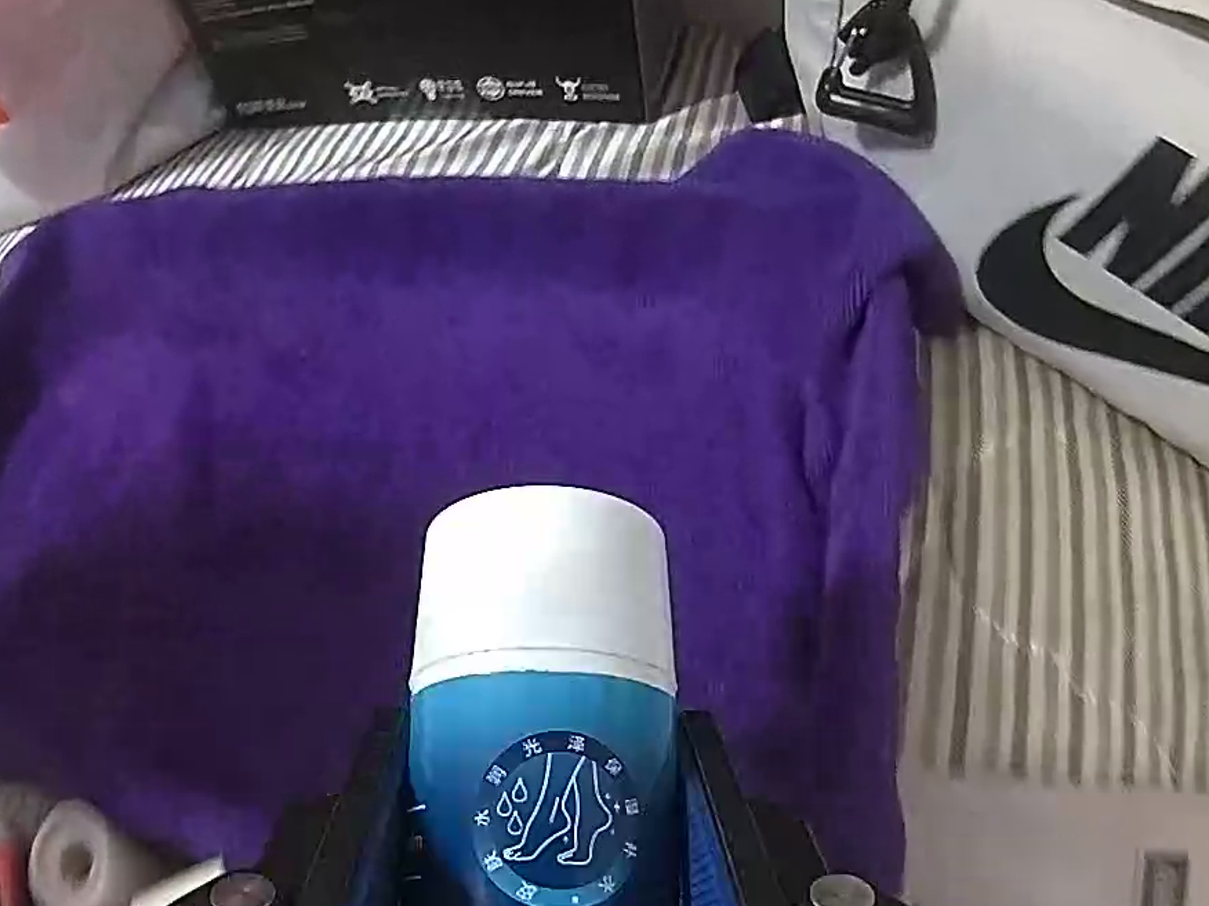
The width of the white cap seen at x=537, y=578 is 0.032 meters.
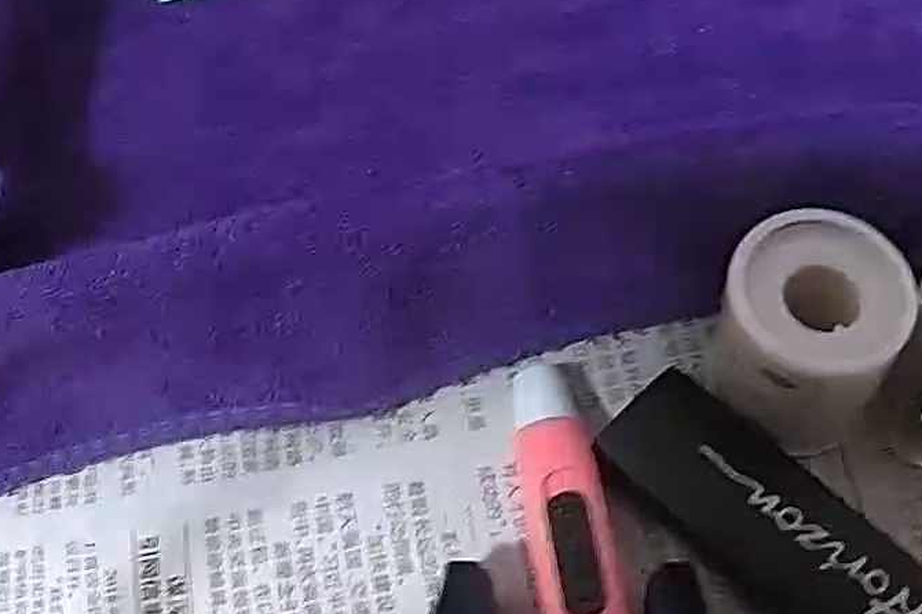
The width of the tape roll is 0.027 meters.
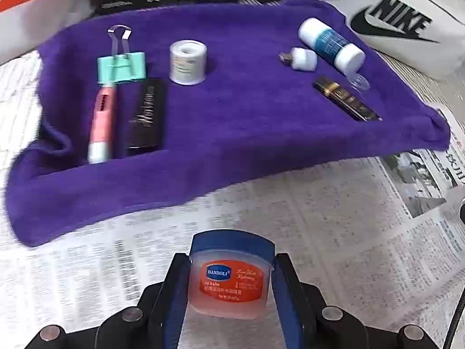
The width of the lip balm jar seen at x=231, y=269 is 0.032 meters.
